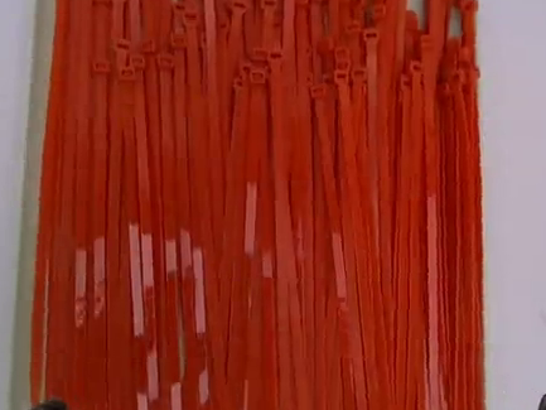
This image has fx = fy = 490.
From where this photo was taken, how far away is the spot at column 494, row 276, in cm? 30.2 cm.
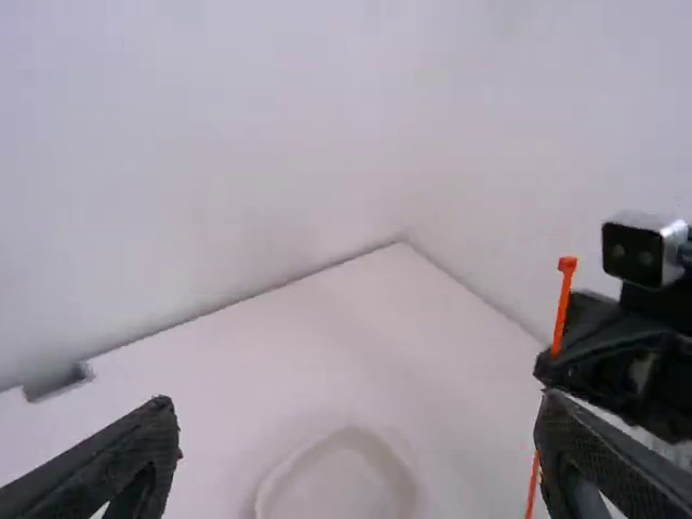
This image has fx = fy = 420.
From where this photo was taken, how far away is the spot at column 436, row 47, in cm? 73.2 cm.
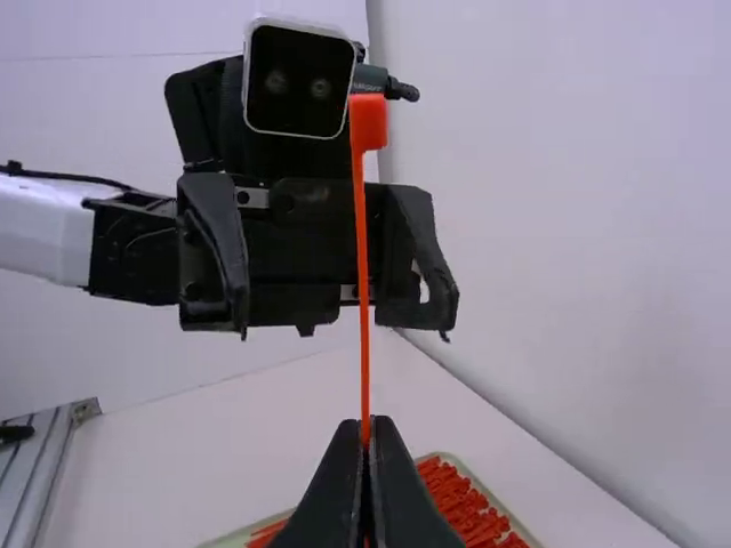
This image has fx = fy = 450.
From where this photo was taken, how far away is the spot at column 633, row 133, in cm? 47.5 cm.
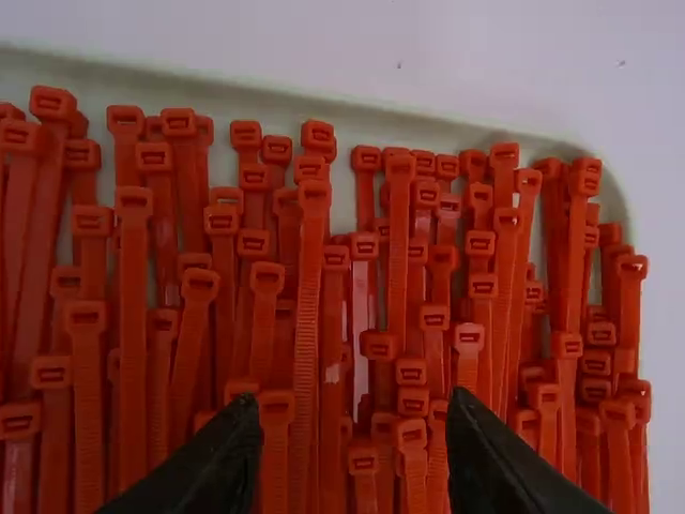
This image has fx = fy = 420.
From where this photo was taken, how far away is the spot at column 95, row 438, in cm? 10.4 cm.
